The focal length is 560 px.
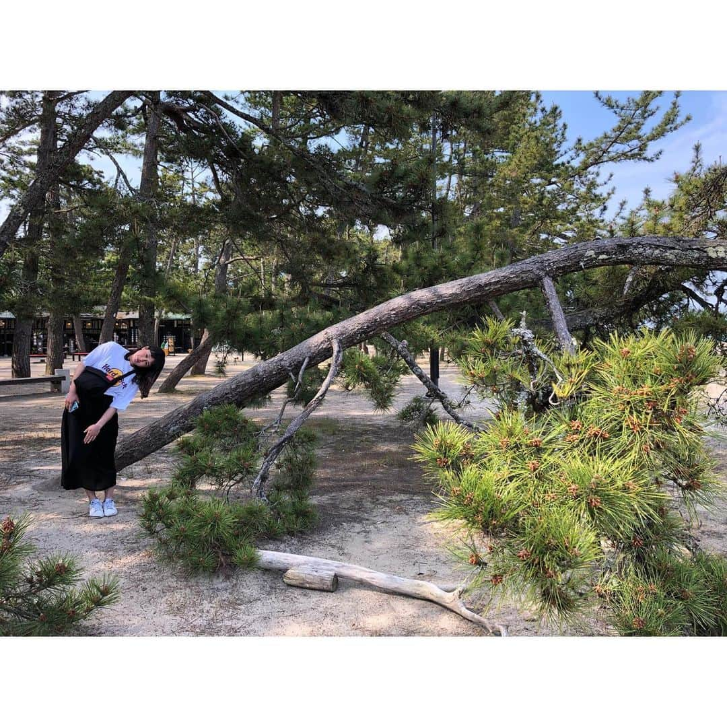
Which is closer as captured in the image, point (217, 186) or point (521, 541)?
point (521, 541)

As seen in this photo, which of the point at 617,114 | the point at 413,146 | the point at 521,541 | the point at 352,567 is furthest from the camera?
the point at 617,114

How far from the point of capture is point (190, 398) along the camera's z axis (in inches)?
355

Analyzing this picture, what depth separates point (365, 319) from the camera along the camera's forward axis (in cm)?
284

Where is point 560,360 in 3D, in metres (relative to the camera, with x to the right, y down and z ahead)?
(0.52, -0.01, 1.48)

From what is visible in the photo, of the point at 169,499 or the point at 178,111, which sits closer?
the point at 169,499

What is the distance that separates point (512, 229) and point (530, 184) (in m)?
2.63

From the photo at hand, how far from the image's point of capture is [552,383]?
57.9 inches

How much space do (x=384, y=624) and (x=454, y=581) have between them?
46cm

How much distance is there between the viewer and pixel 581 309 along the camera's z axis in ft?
11.6

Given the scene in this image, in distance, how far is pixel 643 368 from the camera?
1285 mm

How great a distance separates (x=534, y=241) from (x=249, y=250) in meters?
5.75

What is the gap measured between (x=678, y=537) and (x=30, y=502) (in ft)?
11.3

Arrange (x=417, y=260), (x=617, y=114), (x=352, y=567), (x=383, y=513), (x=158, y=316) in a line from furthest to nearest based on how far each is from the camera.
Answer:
(x=158, y=316) → (x=617, y=114) → (x=417, y=260) → (x=383, y=513) → (x=352, y=567)

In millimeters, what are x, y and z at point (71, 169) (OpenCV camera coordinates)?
(-3073, -2040, 5930)

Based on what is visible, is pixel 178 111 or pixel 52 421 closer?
pixel 178 111

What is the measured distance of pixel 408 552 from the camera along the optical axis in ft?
8.87

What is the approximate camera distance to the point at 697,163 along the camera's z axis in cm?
347

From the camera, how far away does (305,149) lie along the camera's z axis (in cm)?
434

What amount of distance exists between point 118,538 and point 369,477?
1890mm

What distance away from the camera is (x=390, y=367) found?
4.21m

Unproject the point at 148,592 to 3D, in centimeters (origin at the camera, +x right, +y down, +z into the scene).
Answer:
(-84, 89, 221)

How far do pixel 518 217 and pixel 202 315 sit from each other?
364 inches
